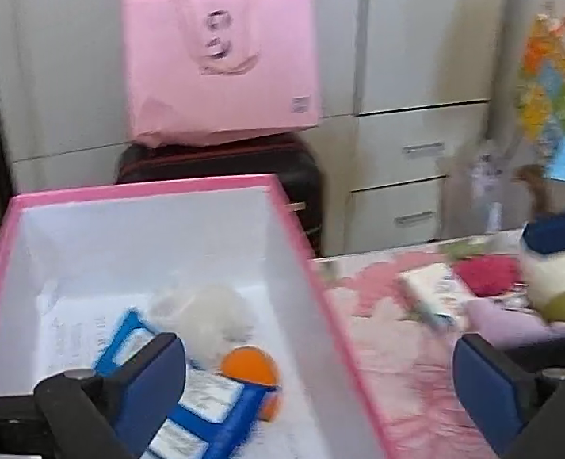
- Tell me how far into the scene the blue tissue pack at <196, 423> sits, measured from the camera. Use cm.
- Roughly 35.5 centimeters.
- Depth estimate for the white-green toy at <563, 290>, please. Use cm.
- Roughly 45.0 centimeters.
- How far is the black suitcase at <299, 169> away from the floral cloth at <408, 374>, in cm?
- Roughly 60.2 centimeters.
